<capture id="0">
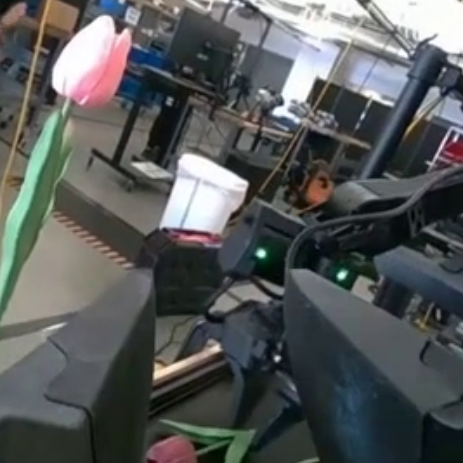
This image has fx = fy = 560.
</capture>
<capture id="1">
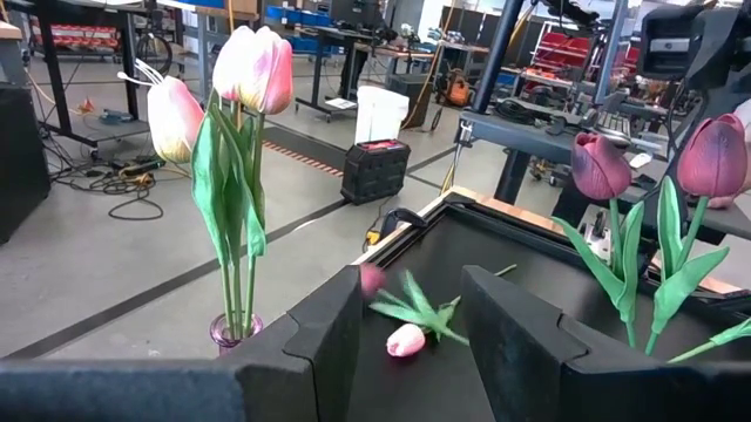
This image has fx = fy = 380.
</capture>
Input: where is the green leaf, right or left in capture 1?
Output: right
